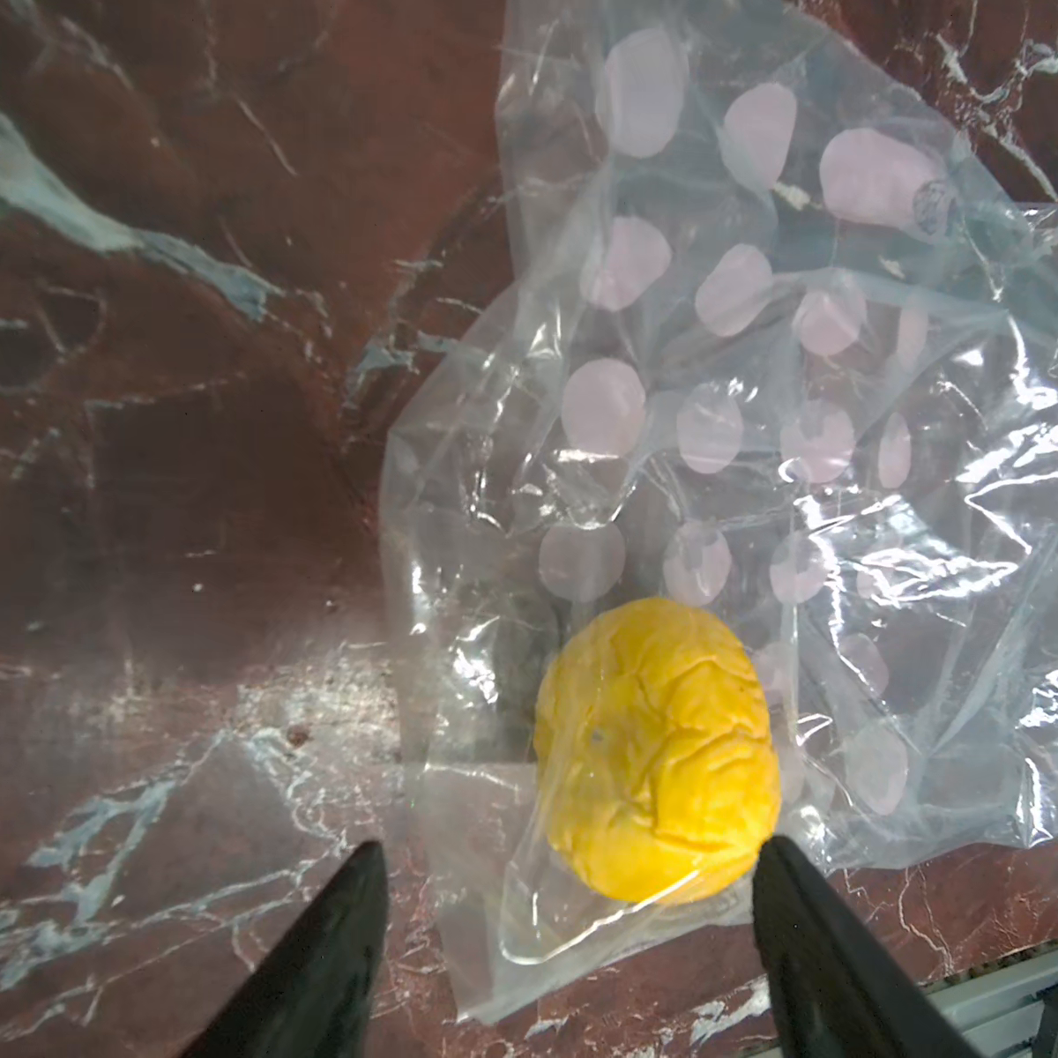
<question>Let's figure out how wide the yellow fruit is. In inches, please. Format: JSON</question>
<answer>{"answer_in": 2.3}</answer>
